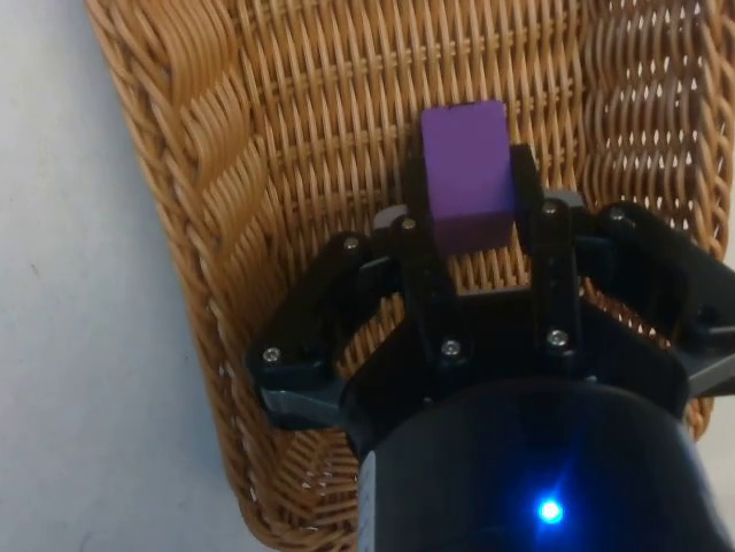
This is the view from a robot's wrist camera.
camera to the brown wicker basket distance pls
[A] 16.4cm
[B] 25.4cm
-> [B] 25.4cm
